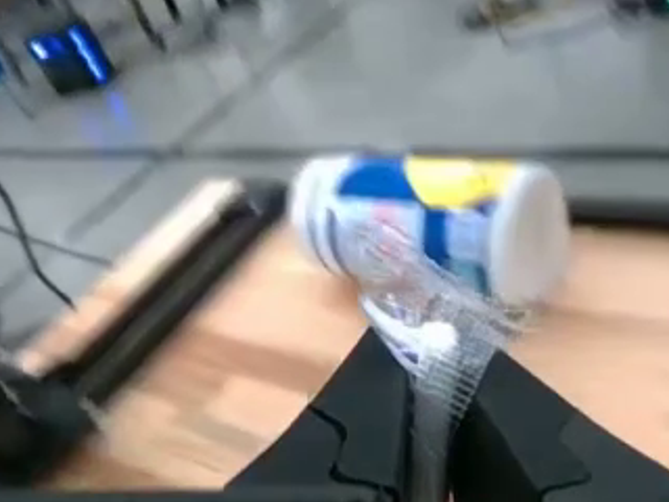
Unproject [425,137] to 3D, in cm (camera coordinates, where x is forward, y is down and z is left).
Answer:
(271.1, -45.6, -36.6)

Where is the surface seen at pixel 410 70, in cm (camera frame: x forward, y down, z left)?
(330.1, -88.3, -37.5)

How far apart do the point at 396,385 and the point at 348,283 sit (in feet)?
1.785

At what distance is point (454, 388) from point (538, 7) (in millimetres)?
3667

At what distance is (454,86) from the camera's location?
117.71 inches

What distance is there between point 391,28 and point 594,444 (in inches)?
157.75

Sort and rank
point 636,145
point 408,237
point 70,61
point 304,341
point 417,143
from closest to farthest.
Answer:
point 408,237
point 304,341
point 636,145
point 417,143
point 70,61

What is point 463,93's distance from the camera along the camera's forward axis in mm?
2909

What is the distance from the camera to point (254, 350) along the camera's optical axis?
59.8cm

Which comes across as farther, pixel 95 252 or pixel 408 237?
pixel 95 252

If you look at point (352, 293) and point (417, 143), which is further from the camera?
point (417, 143)

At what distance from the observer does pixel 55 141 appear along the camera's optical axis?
14.119 ft

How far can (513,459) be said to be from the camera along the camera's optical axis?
66mm

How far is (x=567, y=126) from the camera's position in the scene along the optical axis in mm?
2417

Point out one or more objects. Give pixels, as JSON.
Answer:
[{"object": "crinkled clear wrap", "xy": [425, 360]}]

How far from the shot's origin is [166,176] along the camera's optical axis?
3281 millimetres

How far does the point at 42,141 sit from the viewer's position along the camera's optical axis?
438.6 centimetres

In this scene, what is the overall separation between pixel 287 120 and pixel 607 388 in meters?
2.999
